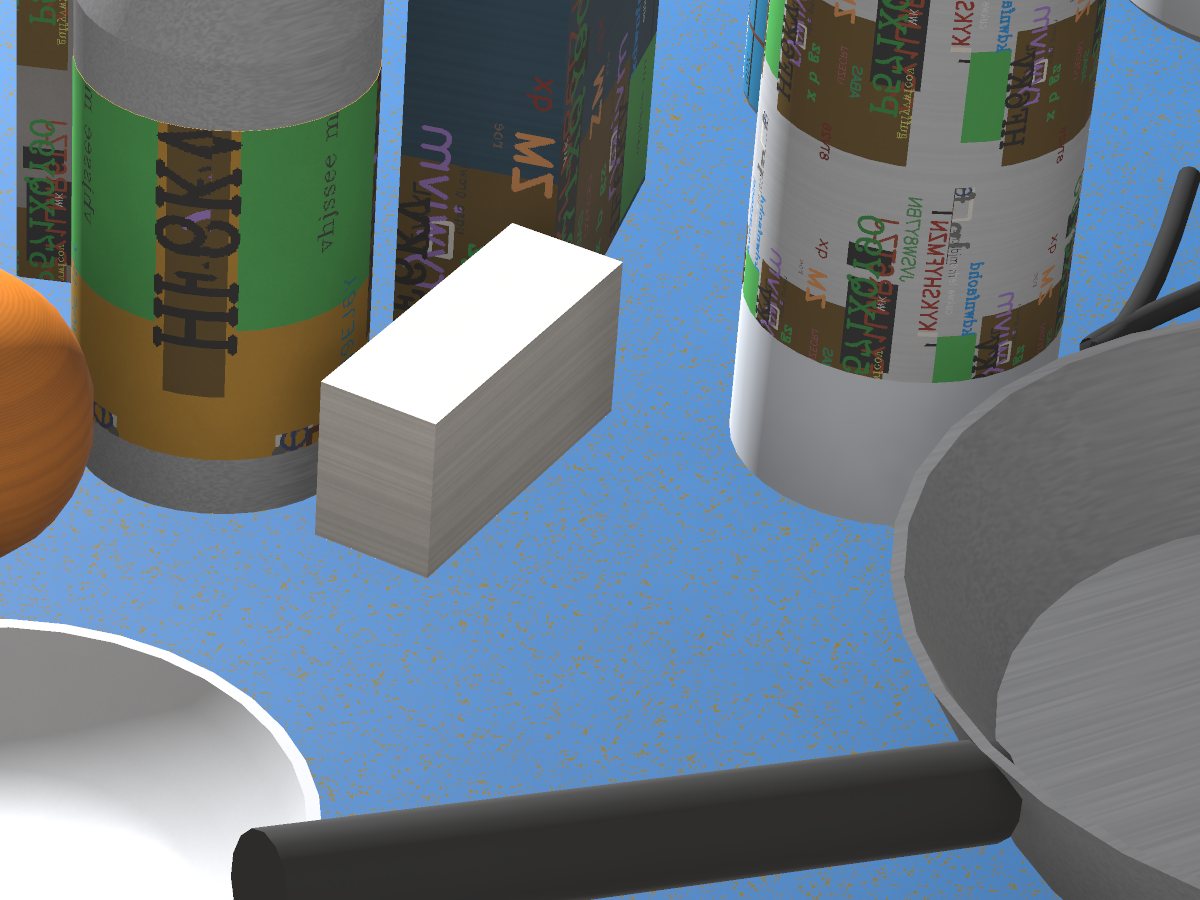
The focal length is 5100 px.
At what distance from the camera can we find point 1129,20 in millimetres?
1403

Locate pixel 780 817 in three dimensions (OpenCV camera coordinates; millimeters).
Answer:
(36, 73, 1011)

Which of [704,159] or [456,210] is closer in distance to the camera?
[456,210]

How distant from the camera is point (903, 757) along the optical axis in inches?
40.74

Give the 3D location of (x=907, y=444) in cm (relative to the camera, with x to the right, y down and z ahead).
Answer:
(7.1, -0.1, 117.7)

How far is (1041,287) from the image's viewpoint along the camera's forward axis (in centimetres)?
116.9

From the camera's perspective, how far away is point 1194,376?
46.68 inches

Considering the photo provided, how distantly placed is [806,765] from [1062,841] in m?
0.058

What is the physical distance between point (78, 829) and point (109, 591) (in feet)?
0.303

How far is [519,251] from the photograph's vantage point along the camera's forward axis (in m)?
1.201

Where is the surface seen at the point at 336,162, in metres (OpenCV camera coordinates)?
(-0.059, -0.064, 1.137)

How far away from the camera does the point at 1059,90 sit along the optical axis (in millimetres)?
1138

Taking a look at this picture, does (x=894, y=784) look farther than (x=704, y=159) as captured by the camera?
No

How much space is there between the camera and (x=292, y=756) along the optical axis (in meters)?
1.054

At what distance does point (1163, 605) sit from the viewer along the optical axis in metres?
1.163

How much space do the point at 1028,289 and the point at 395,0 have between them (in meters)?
0.282

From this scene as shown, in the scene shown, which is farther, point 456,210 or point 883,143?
point 456,210

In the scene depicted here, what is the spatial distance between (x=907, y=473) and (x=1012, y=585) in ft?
0.153

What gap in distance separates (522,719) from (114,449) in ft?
0.414

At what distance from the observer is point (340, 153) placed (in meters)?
1.137

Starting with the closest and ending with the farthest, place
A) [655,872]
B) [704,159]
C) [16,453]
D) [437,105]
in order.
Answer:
[655,872] < [16,453] < [437,105] < [704,159]

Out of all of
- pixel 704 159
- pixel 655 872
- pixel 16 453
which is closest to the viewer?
pixel 655 872

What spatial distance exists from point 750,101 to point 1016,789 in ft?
1.125
